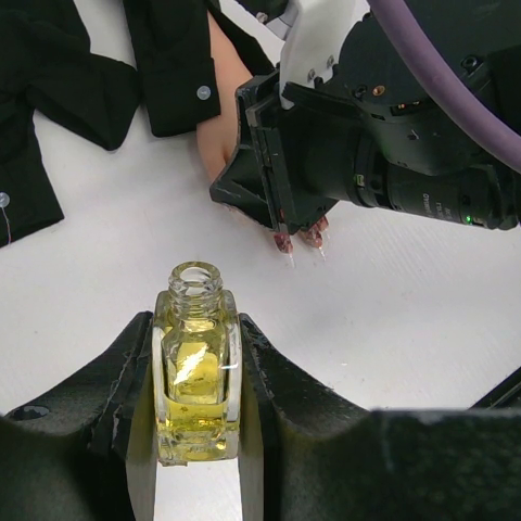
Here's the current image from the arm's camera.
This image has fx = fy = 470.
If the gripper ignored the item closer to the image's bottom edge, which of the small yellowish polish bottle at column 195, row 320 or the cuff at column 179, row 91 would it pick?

the cuff

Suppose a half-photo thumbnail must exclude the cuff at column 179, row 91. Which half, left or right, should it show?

right

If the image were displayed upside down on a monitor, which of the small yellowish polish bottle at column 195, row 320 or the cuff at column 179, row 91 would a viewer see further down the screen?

the cuff

